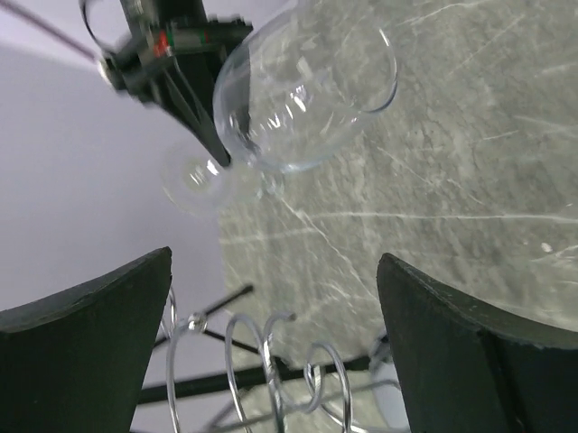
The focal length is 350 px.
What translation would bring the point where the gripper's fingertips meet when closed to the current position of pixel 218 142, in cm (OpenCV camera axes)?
(-4.3, -7.1, 9.8)

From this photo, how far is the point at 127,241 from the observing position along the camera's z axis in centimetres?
66.5

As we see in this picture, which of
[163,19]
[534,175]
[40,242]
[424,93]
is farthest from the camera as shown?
[40,242]

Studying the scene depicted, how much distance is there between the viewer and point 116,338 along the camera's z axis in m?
0.102

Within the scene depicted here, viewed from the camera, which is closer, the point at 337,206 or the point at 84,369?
the point at 84,369

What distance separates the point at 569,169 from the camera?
282 millimetres

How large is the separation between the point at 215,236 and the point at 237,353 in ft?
0.810

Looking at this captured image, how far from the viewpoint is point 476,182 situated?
0.340m

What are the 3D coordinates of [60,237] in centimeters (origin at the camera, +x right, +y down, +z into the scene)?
(-39.1, 3.3, 60.4)

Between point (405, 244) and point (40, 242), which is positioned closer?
point (405, 244)

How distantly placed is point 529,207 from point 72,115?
76.3 cm

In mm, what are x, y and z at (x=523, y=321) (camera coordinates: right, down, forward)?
(55, 24, 81)

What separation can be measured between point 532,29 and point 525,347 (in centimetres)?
36.5

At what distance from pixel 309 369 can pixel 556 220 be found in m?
0.284

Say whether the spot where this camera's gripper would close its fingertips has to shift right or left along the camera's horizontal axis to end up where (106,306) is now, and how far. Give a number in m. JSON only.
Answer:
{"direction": "left", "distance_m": 0.044}

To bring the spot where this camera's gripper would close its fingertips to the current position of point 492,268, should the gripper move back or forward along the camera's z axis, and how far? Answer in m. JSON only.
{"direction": "forward", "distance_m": 0.173}

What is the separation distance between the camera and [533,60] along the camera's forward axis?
310mm

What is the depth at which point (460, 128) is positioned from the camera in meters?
0.358

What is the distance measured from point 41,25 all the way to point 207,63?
603 millimetres

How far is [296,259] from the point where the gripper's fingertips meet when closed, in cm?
40.6

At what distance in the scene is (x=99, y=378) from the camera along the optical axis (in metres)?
0.093

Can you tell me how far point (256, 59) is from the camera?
6.73 inches

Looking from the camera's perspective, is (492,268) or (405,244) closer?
(492,268)

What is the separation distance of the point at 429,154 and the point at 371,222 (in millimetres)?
106

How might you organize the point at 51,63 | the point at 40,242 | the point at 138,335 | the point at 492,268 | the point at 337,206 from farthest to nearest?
the point at 51,63, the point at 40,242, the point at 337,206, the point at 492,268, the point at 138,335

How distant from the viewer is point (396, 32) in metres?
0.431

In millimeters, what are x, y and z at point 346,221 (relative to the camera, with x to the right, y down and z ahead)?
(78, 4, 475)
